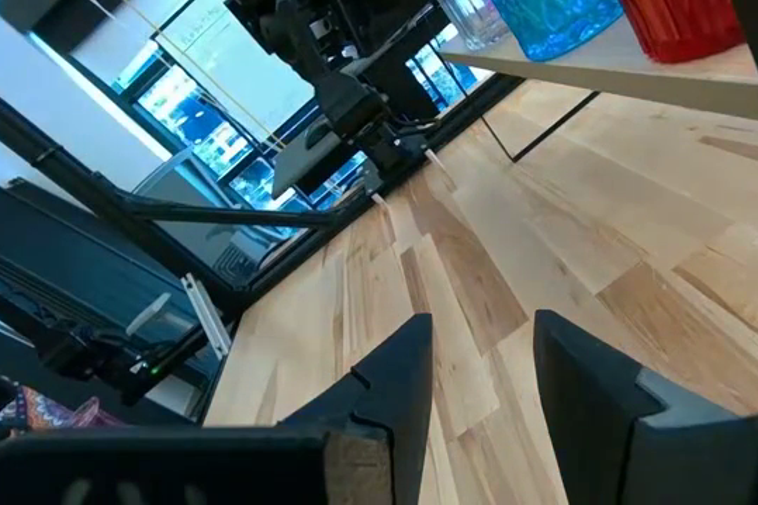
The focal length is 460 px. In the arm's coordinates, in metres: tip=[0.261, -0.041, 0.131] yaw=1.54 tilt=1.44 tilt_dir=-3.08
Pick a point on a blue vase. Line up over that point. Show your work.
Blue vase: pixel (551, 24)
Where the gripper would land: below the picture
Error right in the picture: about 0.065 m
Error up in the picture: about 0.141 m
Picture right, in the arm's axes = (cos(yaw), sin(yaw)) = (cos(1.54), sin(1.54)) = (0.031, 1.000)
Picture up, in the arm's axes = (-sin(yaw), cos(yaw)) = (-1.000, 0.031)
Move = error right * picture right + error up * picture up = 0.065 * (0.031, 1.000) + 0.141 * (-1.000, 0.031) = (-0.139, 0.069) m
Goal = tip + move = (0.261, -0.041) + (-0.139, 0.069) = (0.122, 0.028) m
Distance to move = sqrt((-0.139)^2 + 0.069^2) = 0.155 m
Lined up already (within 0.02 m)? 0.155 >= 0.02, so no
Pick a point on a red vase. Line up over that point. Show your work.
Red vase: pixel (686, 27)
Where the gripper would land: below the picture
Error right in the picture: about 0.084 m
Error up in the picture: about 0.060 m
Picture right, in the arm's axes = (cos(yaw), sin(yaw)) = (cos(1.54), sin(1.54)) = (0.031, 1.000)
Picture up, in the arm's axes = (-sin(yaw), cos(yaw)) = (-1.000, 0.031)
Move = error right * picture right + error up * picture up = 0.084 * (0.031, 1.000) + 0.060 * (-1.000, 0.031) = (-0.057, 0.086) m
Goal = tip + move = (0.261, -0.041) + (-0.057, 0.086) = (0.204, 0.045) m
Distance to move = sqrt((-0.057)^2 + 0.086^2) = 0.103 m
Lined up already (within 0.02 m)? 0.103 >= 0.02, so no
